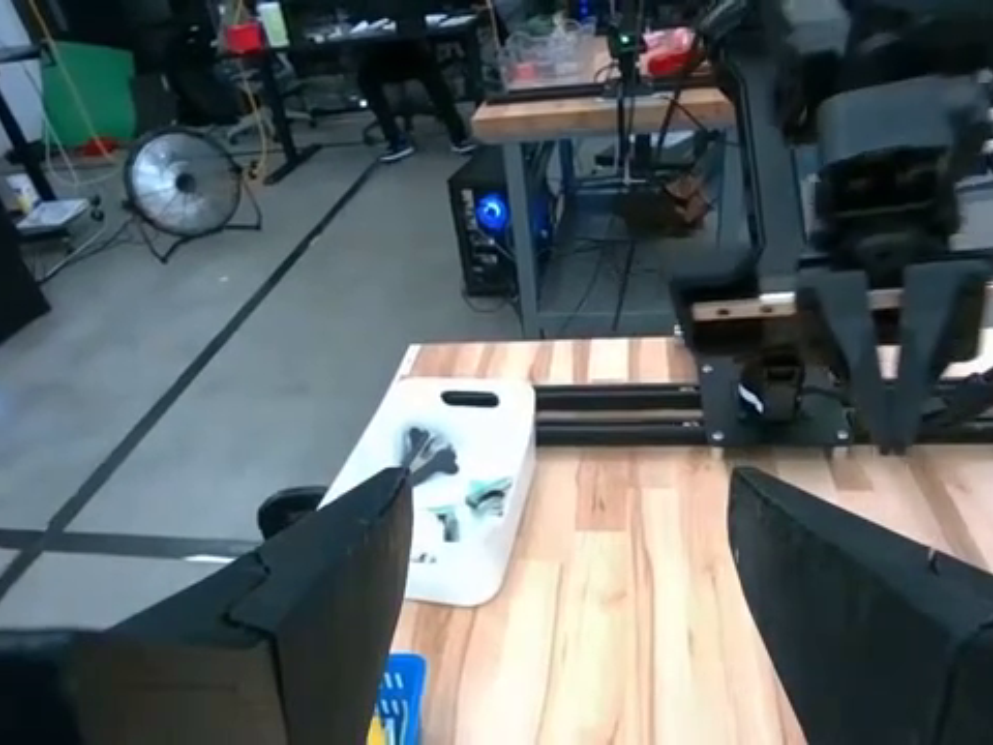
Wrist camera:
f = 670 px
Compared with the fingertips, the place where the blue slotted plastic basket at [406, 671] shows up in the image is lower.
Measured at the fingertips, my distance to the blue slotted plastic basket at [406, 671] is 36.5 cm.
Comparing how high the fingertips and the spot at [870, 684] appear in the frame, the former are higher.
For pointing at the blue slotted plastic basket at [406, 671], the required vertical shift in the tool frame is down.
